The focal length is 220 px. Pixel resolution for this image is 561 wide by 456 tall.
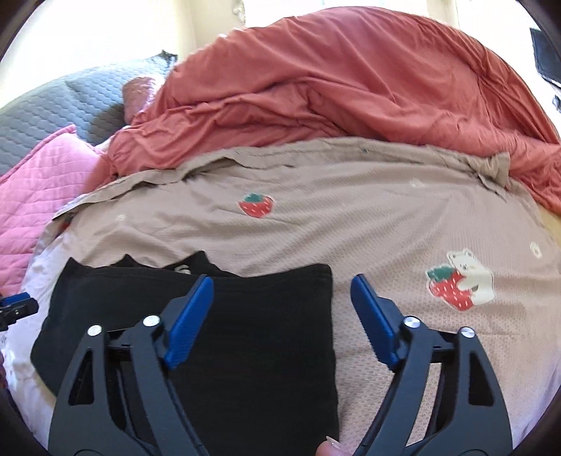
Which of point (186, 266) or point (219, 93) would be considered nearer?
point (186, 266)

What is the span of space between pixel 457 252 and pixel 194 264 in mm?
329

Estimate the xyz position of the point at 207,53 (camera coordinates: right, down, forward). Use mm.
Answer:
(-188, -440, 406)

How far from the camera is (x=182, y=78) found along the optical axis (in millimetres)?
446

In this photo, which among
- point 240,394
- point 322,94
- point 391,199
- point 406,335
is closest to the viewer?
point 406,335

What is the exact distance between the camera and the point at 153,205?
0.388 metres

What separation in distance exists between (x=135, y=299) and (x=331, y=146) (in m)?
0.412

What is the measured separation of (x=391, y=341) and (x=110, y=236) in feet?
1.413

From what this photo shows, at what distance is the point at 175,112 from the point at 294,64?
0.322 meters

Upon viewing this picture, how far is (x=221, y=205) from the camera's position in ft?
1.094

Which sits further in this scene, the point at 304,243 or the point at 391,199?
the point at 391,199

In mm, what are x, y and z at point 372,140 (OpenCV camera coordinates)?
(178, -160, 369)

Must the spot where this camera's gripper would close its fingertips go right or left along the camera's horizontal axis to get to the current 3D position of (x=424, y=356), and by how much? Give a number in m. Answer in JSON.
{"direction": "right", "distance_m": 0.047}

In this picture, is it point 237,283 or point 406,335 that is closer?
point 406,335

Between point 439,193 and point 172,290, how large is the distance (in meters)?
0.422

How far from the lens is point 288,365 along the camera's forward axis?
0.150 metres

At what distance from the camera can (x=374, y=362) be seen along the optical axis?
0.474ft

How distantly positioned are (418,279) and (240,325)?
0.625 feet

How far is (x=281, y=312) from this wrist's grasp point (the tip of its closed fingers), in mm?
72

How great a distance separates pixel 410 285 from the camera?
0.191 meters

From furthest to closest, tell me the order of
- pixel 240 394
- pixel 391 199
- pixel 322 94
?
pixel 322 94 > pixel 391 199 > pixel 240 394

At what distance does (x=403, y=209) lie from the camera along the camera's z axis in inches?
11.09

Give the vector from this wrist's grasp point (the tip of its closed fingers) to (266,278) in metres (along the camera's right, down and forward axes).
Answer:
(-0.015, 0.018, 0.083)

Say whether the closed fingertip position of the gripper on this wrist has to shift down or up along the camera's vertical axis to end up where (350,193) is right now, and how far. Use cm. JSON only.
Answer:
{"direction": "up", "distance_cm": 8.4}

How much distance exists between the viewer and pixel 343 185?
0.341 meters

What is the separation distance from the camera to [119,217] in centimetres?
37.3

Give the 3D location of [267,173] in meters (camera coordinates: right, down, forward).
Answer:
(-0.025, -0.096, 0.405)
